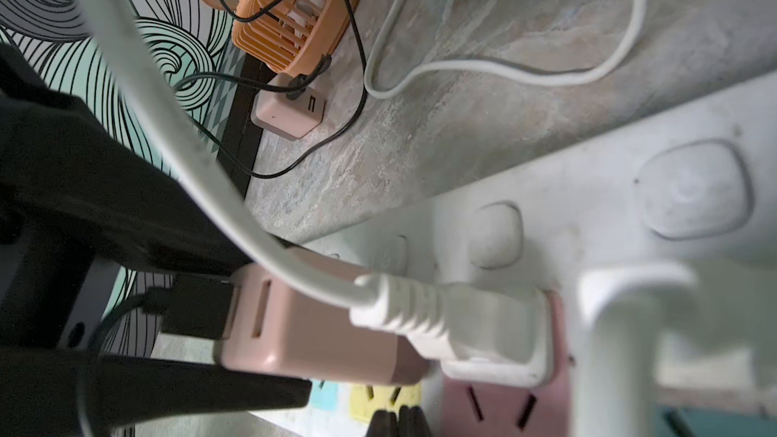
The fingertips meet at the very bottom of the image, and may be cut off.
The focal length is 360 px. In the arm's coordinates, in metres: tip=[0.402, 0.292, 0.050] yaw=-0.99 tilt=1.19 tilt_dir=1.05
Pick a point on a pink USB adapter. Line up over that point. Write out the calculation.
Pink USB adapter: at (312, 331)
Going straight down, the gripper lands at: (428, 427)
Offset right in the image ~ 0.005 m (as if seen from straight overhead; perspective puts the point's pixel left of the landing spot)
Offset up in the image ~ 0.016 m
Image right, in the arm's axes = (cos(yaw), sin(yaw)) = (cos(-0.99), sin(-0.99)) = (0.549, -0.836)
Image up, in the arm's axes = (-sin(yaw), cos(yaw)) = (0.836, 0.549)
Move = offset right * image right + offset up * image up = 0.005 * (0.549, -0.836) + 0.016 * (0.836, 0.549) = (0.016, 0.005) m
Target = tip + move = (0.402, 0.292) + (0.016, 0.005) = (0.418, 0.297) m
Distance to move = sqrt(0.016**2 + 0.005**2) = 0.017 m
Lined up to begin with (within 0.02 m)? 0.017 < 0.02, so yes
